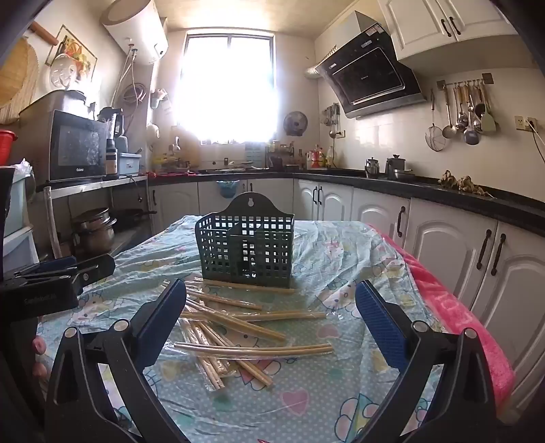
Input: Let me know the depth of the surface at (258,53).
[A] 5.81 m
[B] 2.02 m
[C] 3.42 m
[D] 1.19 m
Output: B
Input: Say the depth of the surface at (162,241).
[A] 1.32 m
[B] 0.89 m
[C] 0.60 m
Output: C
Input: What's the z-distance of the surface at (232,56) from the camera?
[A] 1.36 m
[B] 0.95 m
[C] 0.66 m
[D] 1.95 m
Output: D
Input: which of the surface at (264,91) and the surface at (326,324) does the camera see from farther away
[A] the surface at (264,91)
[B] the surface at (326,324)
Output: A
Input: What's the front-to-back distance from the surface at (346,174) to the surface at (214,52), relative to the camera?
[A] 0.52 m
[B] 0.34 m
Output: A
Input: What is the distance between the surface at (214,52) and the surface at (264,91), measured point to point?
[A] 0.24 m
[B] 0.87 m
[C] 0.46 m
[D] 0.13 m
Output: B
